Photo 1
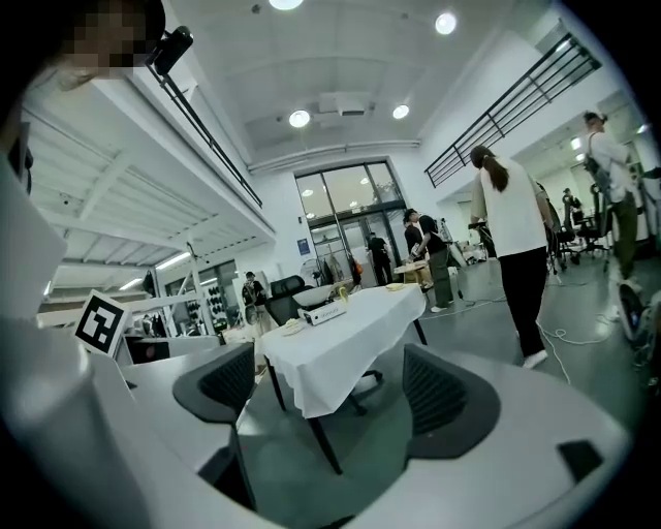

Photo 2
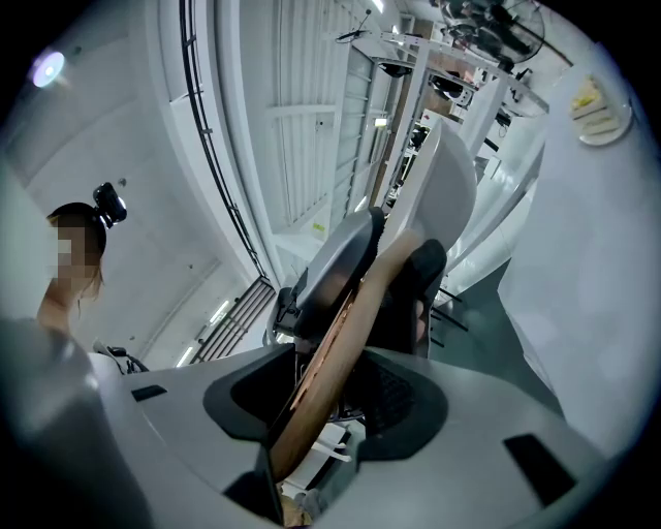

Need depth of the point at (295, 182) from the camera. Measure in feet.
Around 7.9 ft.
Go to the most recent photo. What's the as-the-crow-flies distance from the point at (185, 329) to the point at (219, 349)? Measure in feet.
Around 5.5 ft.
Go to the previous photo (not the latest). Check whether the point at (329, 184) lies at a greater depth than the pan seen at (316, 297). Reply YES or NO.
YES.
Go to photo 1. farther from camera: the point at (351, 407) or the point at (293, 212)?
The point at (293, 212).
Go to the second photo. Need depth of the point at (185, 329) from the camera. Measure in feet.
Around 12.9 ft.
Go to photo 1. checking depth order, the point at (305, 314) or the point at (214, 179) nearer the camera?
The point at (305, 314).
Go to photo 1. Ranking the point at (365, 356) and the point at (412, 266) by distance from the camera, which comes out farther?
The point at (412, 266).
